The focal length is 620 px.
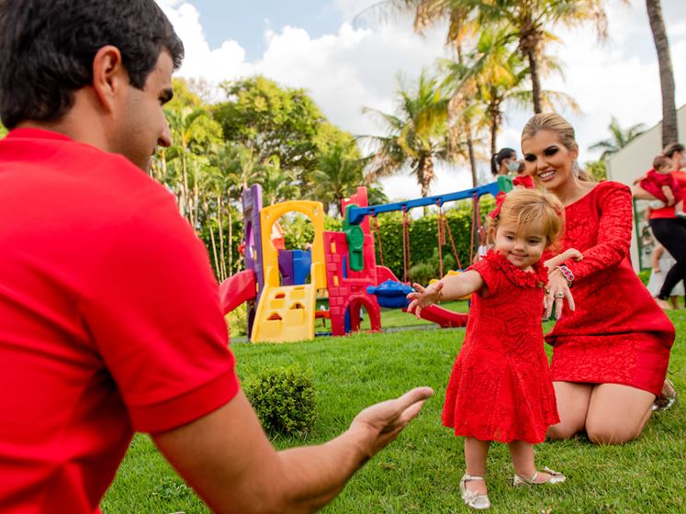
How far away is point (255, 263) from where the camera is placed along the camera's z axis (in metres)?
10.8

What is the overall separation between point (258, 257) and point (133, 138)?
9.57 metres

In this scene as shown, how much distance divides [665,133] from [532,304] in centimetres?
1012

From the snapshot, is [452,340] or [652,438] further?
[452,340]

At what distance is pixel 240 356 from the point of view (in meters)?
6.70

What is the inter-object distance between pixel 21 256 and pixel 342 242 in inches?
378

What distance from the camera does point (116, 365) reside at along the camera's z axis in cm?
86

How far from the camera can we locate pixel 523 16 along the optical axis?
16.5 m

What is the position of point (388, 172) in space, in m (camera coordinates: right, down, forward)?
(2.42, -4.47, 32.70)

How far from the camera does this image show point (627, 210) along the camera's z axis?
3.65 meters

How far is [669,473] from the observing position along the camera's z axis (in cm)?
284

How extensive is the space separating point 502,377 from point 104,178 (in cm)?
238

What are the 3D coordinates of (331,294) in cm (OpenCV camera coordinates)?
(-18, 58, 973)

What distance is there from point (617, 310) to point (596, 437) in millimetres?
802

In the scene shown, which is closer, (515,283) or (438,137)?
(515,283)

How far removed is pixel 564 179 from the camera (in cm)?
386

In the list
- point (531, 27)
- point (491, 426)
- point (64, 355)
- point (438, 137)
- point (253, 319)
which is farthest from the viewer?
point (438, 137)

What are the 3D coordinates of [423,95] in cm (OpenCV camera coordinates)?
(384, -766, 2950)

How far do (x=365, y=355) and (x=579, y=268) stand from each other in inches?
117

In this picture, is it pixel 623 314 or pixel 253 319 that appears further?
pixel 253 319

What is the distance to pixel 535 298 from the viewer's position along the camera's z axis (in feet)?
10.0

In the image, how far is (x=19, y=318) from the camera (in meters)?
0.84

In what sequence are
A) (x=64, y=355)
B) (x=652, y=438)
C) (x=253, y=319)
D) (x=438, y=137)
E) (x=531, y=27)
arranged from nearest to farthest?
(x=64, y=355) → (x=652, y=438) → (x=253, y=319) → (x=531, y=27) → (x=438, y=137)
